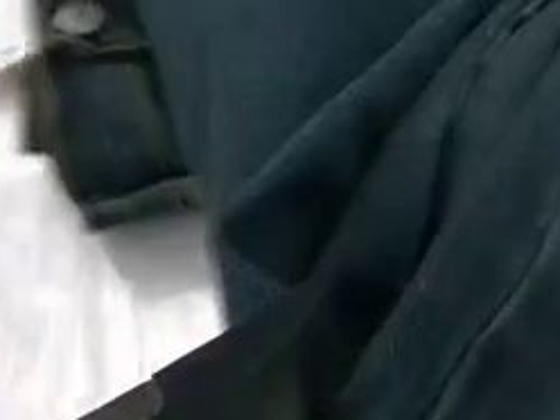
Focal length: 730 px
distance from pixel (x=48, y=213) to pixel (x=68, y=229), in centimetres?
They're about 1.4cm apart.

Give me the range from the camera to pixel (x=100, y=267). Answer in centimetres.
Roughly 34.4cm from the viewpoint.

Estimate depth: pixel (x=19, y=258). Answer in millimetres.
That's 354mm.

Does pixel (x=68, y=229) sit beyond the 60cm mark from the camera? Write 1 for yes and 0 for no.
0

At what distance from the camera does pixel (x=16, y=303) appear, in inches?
Pixel (x=16, y=303) sits about 13.4in away.

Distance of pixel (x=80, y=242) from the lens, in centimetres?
It's about 35.4cm away.

